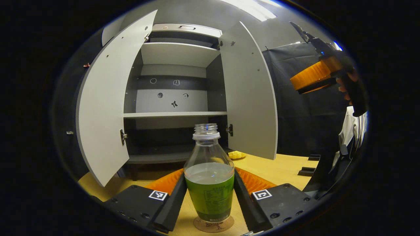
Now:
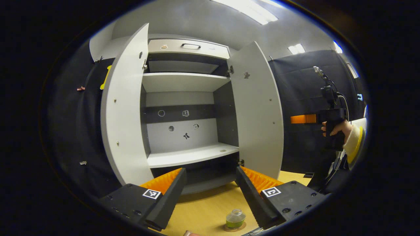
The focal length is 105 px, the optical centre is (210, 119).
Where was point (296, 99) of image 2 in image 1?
[291, 84]
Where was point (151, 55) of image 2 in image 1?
[153, 33]
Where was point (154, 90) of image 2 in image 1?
[151, 62]
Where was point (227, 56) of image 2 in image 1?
[219, 35]
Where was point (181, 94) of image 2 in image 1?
[175, 67]
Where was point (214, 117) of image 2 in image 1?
[205, 90]
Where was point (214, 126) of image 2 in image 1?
[204, 98]
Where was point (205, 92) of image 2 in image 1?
[198, 67]
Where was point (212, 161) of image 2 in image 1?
hidden
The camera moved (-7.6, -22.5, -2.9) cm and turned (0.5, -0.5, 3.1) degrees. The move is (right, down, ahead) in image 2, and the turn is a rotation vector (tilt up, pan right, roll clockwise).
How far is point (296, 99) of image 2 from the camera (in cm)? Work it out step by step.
In image 1: (291, 84)
Lens distortion: too large to triangulate
Estimated depth ≈ 82.7 cm
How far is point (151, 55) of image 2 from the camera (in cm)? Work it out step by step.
In image 1: (153, 33)
Lens distortion: too large to triangulate
Estimated depth ≈ 40.5 cm
